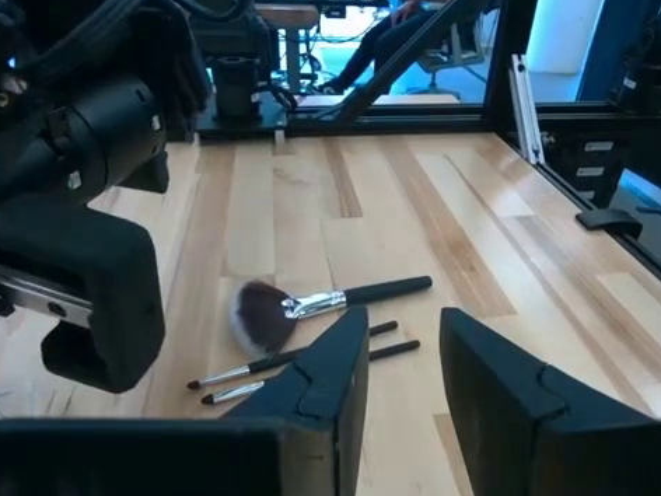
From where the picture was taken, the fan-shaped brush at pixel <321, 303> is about 340 millimeters away.
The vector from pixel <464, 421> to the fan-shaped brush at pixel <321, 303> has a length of 255 millimeters.
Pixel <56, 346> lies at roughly 154 millimeters from the camera.
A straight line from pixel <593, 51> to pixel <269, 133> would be 2816 millimeters long.
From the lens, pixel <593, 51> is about 2626 millimeters away.
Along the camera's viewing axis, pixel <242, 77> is 585 millimeters out.
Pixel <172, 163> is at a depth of 559 millimeters.
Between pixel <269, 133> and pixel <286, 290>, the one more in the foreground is pixel <286, 290>.
